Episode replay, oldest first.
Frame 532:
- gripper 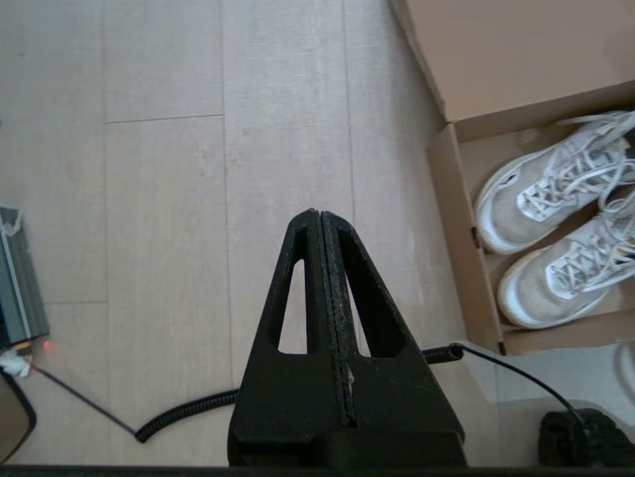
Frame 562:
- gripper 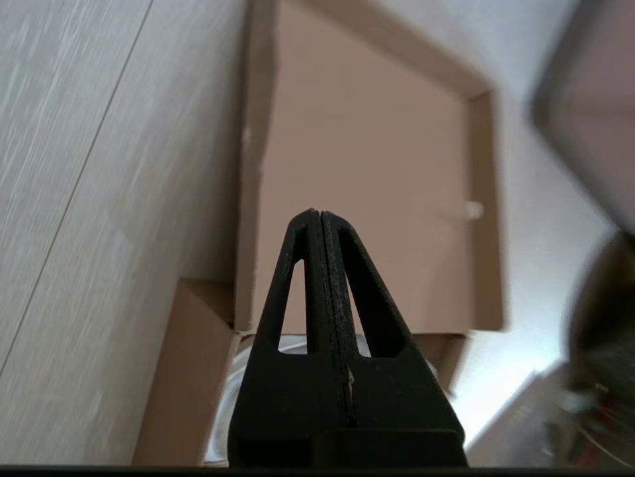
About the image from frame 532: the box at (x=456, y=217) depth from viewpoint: 63.5 centimetres
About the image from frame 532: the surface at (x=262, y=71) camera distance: 71.3 centimetres
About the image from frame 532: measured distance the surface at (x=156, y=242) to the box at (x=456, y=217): 46.9 centimetres
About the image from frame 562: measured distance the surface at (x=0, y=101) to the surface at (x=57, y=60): 4.4 centimetres
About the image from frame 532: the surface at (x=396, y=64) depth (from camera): 71.8 centimetres
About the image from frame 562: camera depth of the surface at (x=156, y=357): 32.9 centimetres
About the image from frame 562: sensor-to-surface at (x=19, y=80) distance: 25.5 centimetres
